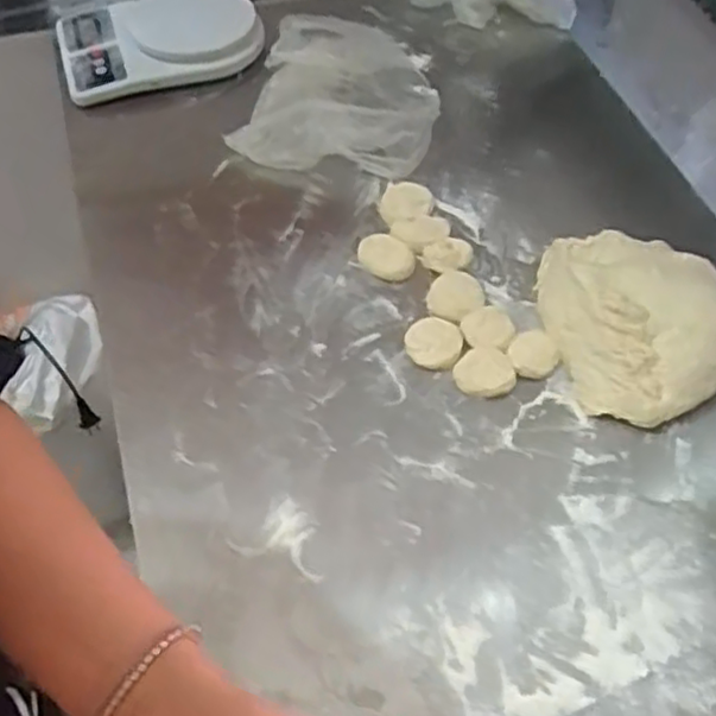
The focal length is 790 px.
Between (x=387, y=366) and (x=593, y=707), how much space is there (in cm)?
29.6

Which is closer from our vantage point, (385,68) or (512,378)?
(512,378)

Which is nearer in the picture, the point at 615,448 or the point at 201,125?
the point at 615,448

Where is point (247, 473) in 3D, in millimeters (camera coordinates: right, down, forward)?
(-84, 87, 600)

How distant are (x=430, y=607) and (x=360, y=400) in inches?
6.88

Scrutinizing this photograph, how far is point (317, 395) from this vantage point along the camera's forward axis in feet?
2.095

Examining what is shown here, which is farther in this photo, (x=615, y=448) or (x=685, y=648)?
(x=615, y=448)

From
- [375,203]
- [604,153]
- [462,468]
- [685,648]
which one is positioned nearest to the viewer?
[685,648]

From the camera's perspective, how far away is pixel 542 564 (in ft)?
1.860

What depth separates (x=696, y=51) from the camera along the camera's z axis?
30.36 inches

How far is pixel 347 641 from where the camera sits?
20.85 inches

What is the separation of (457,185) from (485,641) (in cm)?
44.7

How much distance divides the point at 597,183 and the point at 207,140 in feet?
1.336

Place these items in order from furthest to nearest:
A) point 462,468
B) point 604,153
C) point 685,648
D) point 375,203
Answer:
point 604,153 → point 375,203 → point 462,468 → point 685,648

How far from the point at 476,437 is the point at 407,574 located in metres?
0.126

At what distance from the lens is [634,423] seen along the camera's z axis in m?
0.625

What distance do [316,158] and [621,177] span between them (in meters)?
0.319

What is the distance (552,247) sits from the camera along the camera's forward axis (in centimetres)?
72.2

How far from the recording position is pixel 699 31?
750mm

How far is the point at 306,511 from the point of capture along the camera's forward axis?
1.921 feet

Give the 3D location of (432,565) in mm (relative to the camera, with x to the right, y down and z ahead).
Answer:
(54, 149, 566)

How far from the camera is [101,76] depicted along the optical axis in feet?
2.743

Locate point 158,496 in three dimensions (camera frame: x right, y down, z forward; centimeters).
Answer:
(-14.7, 10.3, 58.7)
